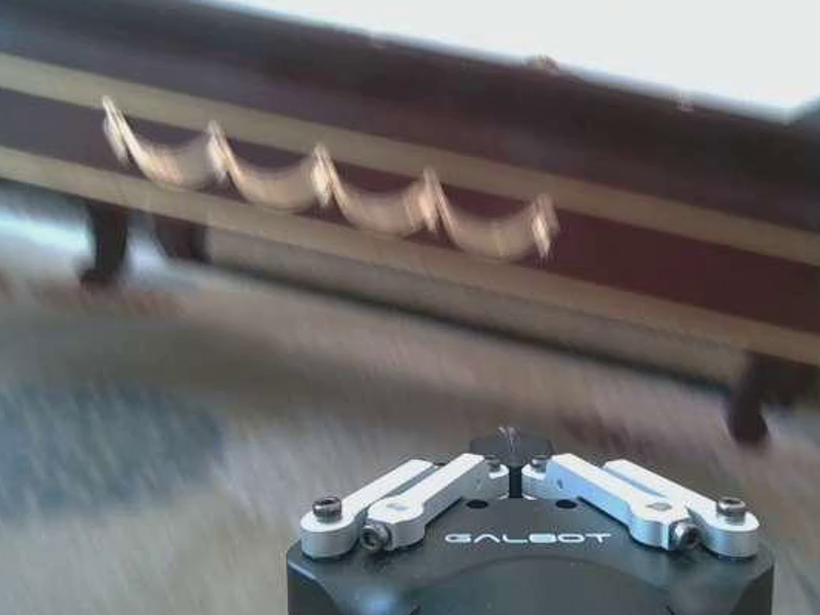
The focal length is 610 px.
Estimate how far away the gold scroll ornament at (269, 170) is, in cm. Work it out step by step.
True size ≈ 46.1 cm
Endpoints: (107, 135), (554, 234)
Size in pixels = √((554 − 107)² + (234 − 135)²) = 458 px
Depth = focal length × true size / size in pixels = 610 × 46.1 / 458 = 61.4 cm
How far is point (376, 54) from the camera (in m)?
0.545
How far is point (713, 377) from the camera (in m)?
1.724
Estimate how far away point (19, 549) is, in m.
0.584
